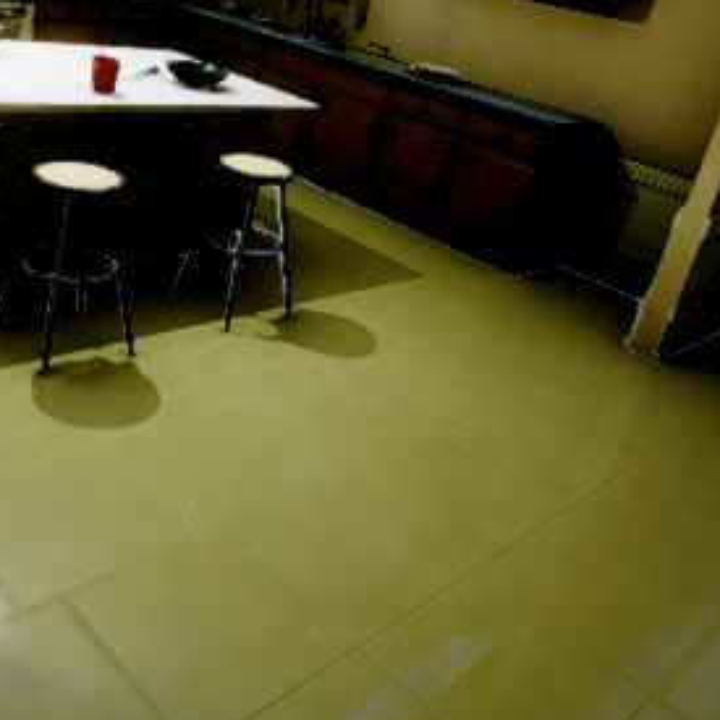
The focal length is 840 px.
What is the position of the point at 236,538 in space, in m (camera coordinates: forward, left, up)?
(2.26, 0.34, -0.47)

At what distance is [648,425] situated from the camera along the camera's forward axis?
11.3ft

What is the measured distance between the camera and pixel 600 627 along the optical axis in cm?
232

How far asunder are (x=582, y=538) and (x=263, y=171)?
5.61 ft

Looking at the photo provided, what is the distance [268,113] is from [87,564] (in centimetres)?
244

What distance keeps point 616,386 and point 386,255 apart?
1453mm

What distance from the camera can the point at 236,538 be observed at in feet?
7.42

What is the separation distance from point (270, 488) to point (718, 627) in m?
1.27

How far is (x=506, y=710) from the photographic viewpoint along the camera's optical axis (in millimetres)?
1985

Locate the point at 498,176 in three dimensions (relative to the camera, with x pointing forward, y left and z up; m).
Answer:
(4.62, -0.74, 1.02)

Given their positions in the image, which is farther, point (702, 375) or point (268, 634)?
point (702, 375)

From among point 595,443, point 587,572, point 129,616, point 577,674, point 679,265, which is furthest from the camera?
point 679,265

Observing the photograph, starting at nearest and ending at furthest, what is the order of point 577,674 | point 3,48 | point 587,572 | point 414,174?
point 577,674 < point 587,572 < point 3,48 < point 414,174

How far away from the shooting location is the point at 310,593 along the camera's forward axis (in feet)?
7.05

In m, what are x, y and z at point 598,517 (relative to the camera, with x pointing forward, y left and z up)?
(2.78, -0.73, -0.48)

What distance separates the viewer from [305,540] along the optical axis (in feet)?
7.61

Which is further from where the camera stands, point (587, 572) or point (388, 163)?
point (388, 163)

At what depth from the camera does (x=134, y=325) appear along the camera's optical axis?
10.4ft

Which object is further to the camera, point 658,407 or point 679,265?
point 679,265

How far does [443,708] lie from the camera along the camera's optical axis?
194 centimetres

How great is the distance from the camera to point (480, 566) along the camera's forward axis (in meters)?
2.41

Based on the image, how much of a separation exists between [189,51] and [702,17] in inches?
139

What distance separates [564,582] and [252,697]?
3.28ft
